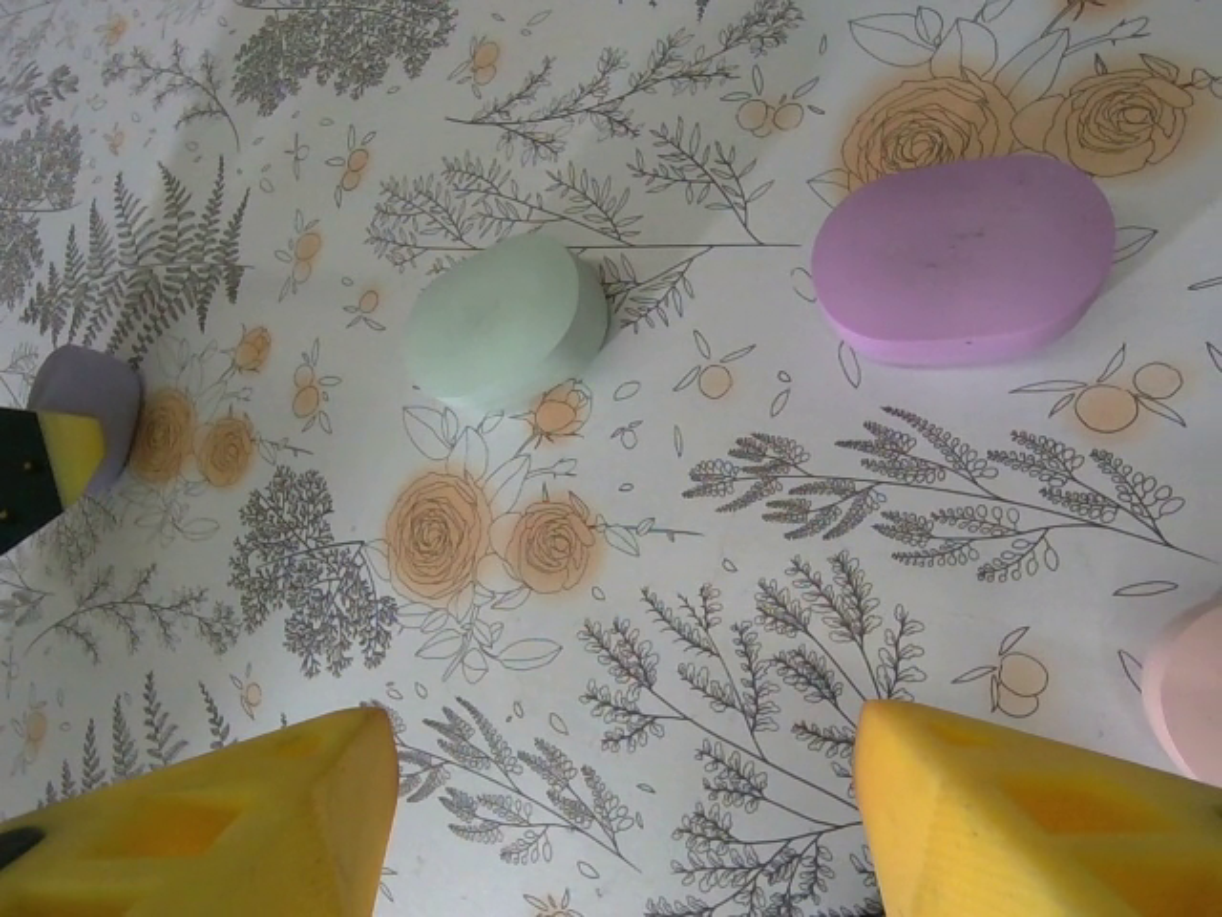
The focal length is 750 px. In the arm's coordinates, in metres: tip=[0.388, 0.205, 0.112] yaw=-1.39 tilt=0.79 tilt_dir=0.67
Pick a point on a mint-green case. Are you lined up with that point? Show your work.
Mint-green case: pixel (506, 321)
Spot straight below the gripper: (796, 691)
Offset right in the image ≈ -0.064 m
Offset up in the image ≈ 0.096 m
Image right, in the arm's axes = (cos(yaw), sin(yaw)) = (cos(-1.39), sin(-1.39)) = (0.180, -0.984)
Image up, in the arm's axes = (-sin(yaw), cos(yaw)) = (0.984, 0.180)
Move = offset right × image right + offset up × image up = -0.064 × (0.180, -0.984) + 0.096 × (0.984, 0.180) = (0.083, 0.080) m
Target = tip + move = (0.388, 0.205) + (0.083, 0.080) = (0.471, 0.285) m
Distance to move = √(0.083² + 0.080²) = 0.115 m
Lined up (within 0.02 m)? 0.115 ≥ 0.02, so no
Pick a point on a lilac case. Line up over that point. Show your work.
Lilac case: pixel (86, 390)
Spot straight below the gripper: (796, 691)
Offset right in the image ≈ -0.257 m
Offset up in the image ≈ 0.108 m
Image right, in the arm's axes = (cos(yaw), sin(yaw)) = (cos(-1.39), sin(-1.39)) = (0.180, -0.984)
Image up, in the arm's axes = (-sin(yaw), cos(yaw)) = (0.984, 0.180)
Move = offset right × image right + offset up × image up = -0.257 × (0.180, -0.984) + 0.108 × (0.984, 0.180) = (0.060, 0.272) m
Target = tip + move = (0.388, 0.205) + (0.060, 0.272) = (0.448, 0.477) m
Distance to move = √(0.060² + 0.272²) = 0.279 m
Lined up already (within 0.02 m)? 0.279 ≥ 0.02, so no
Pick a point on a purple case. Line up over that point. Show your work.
Purple case: pixel (965, 258)
Spot straight below the gripper: (796, 691)
Offset right in the image ≈ 0.049 m
Offset up in the image ≈ 0.088 m
Image right, in the arm's axes = (cos(yaw), sin(yaw)) = (cos(-1.39), sin(-1.39)) = (0.180, -0.984)
Image up, in the arm's axes = (-sin(yaw), cos(yaw)) = (0.984, 0.180)
Move = offset right × image right + offset up × image up = 0.049 × (0.180, -0.984) + 0.088 × (0.984, 0.180) = (0.095, -0.032) m
Target = tip + move = (0.388, 0.205) + (0.095, -0.032) = (0.483, 0.173) m
Distance to move = √(0.095² + (-0.032)²) = 0.100 m
Lined up already (within 0.02 m)? 0.100 ≥ 0.02, so no
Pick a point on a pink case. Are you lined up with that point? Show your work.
Pink case: pixel (1192, 688)
Spot straight below the gripper: (796, 691)
Offset right in the image ≈ 0.074 m
Offset up in the image ≈ 0.003 m
Image right, in the arm's axes = (cos(yaw), sin(yaw)) = (cos(-1.39), sin(-1.39)) = (0.180, -0.984)
Image up, in the arm's axes = (-sin(yaw), cos(yaw)) = (0.984, 0.180)
Move = offset right × image right + offset up × image up = 0.074 × (0.180, -0.984) + 0.003 × (0.984, 0.180) = (0.016, -0.072) m
Target = tip + move = (0.388, 0.205) + (0.016, -0.072) = (0.404, 0.133) m
Distance to move = √(0.016² + (-0.072)²) = 0.074 m
Lined up (within 0.02 m)? 0.074 ≥ 0.02, so no
